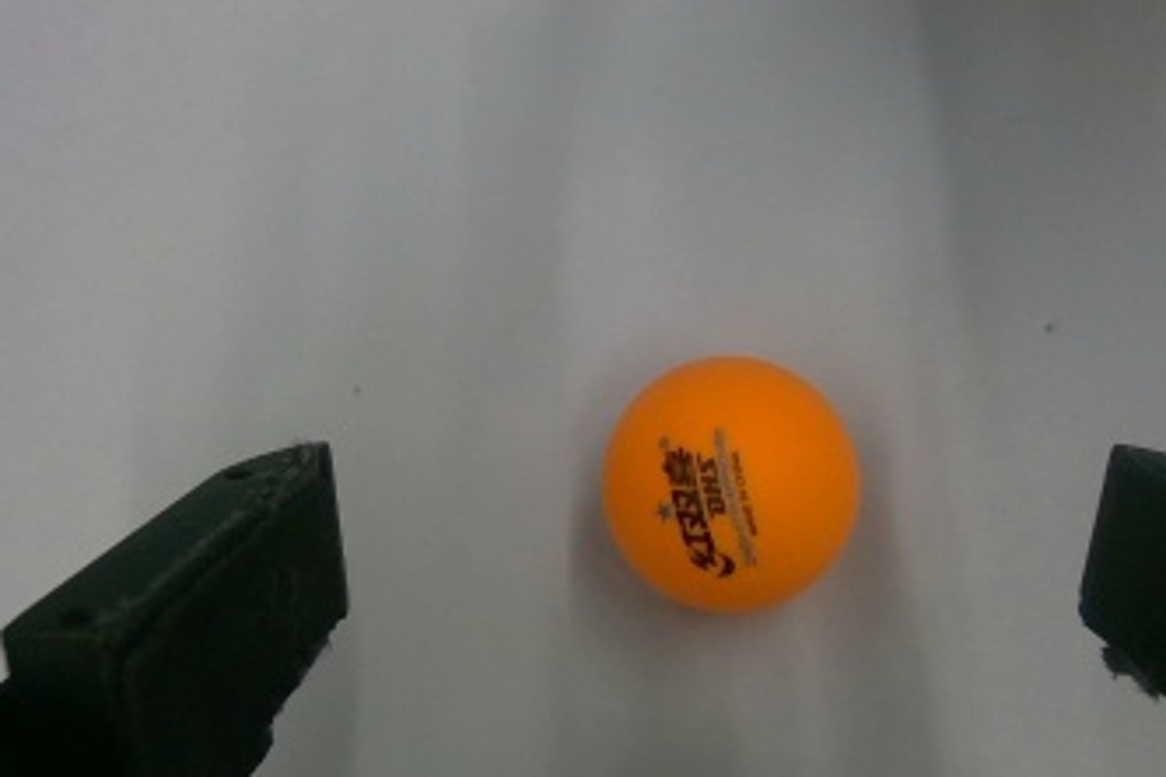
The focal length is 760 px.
Looking at the orange table tennis ball, how wide is it? In mm, please. Number only. 38
what is distance of the orange table tennis ball to the camera
In mm, please. Number only. 106
